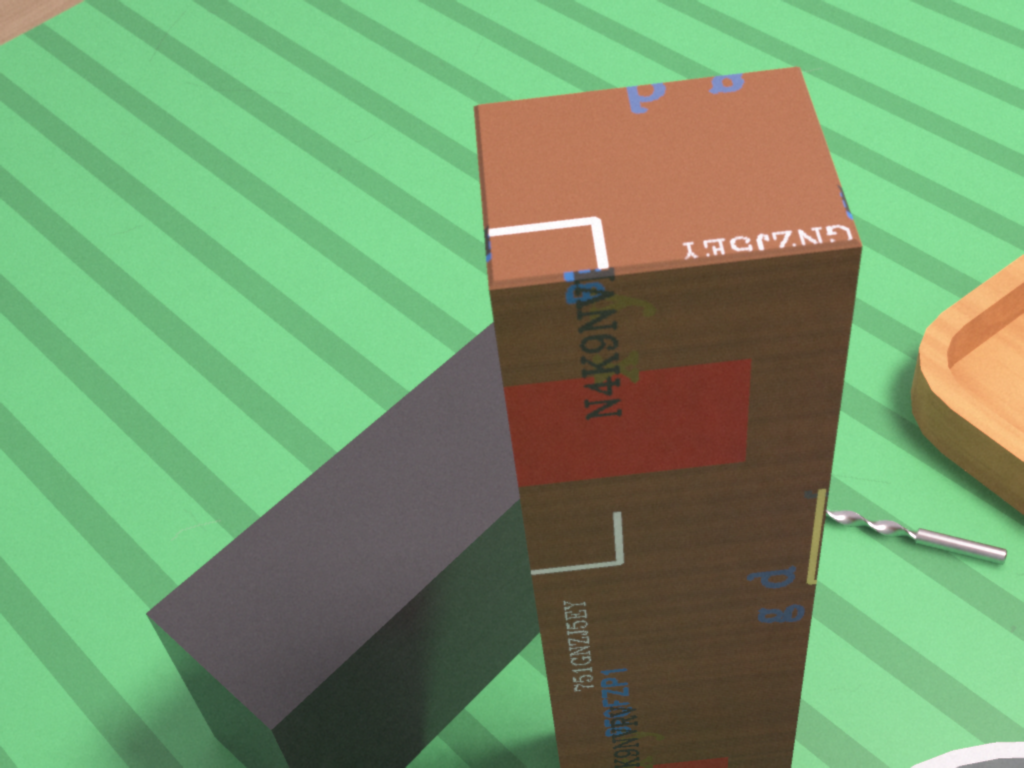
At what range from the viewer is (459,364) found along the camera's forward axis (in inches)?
14.11

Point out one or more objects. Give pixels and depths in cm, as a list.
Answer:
- box (671, 401): 19.8 cm

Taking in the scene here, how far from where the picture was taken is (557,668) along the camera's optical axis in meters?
0.254

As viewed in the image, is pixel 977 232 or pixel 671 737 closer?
pixel 671 737

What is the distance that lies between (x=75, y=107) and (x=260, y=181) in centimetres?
9.9

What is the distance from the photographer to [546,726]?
0.357 metres

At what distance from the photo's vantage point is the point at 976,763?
24.8 cm

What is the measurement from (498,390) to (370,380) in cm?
10.0

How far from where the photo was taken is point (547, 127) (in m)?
0.198

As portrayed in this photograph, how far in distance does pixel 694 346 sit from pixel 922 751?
7.77 inches

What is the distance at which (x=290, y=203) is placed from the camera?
503 mm

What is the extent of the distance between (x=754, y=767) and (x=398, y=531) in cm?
9.8

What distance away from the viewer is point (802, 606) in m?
0.243

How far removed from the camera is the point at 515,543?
1.109 feet

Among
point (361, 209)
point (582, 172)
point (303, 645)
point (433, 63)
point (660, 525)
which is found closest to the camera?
point (582, 172)

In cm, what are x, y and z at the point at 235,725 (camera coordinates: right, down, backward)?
(-6.6, 8.1, -32.5)

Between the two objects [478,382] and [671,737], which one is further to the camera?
[478,382]

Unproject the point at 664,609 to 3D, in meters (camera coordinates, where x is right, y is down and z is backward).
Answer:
(0.027, 0.040, -0.241)
